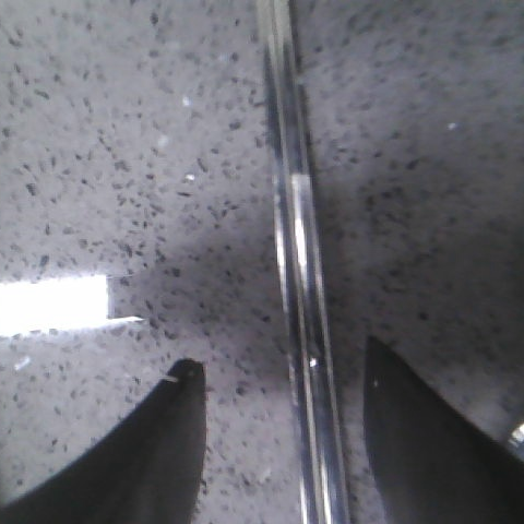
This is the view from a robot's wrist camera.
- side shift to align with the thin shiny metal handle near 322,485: 1.0 centimeters to the right.
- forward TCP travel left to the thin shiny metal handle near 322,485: 2.5 centimeters.
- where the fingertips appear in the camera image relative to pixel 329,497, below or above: Above.
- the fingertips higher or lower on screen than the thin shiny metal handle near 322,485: Higher.
